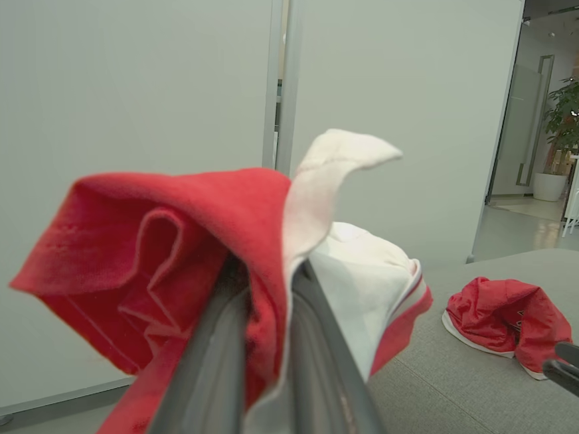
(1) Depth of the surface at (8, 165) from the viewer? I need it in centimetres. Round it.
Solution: 52
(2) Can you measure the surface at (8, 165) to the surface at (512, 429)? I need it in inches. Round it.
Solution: 33
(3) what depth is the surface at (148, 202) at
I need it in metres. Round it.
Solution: 0.08
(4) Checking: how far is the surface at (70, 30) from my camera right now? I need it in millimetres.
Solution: 524
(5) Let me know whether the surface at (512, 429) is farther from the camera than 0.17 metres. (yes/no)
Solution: yes
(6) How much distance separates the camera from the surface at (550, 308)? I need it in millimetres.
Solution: 459
